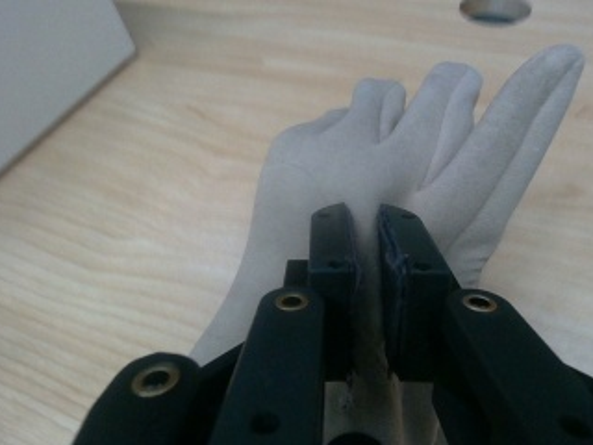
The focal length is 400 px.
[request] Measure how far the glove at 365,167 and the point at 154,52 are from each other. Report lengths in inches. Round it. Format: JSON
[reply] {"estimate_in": 10}
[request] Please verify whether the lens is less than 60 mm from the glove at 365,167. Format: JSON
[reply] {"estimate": false}
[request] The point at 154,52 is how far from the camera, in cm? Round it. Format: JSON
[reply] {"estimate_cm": 31}
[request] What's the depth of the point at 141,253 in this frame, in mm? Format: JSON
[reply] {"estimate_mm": 197}
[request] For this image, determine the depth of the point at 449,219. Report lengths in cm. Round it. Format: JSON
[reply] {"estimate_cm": 12}
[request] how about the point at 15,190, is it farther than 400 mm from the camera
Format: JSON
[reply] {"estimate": false}
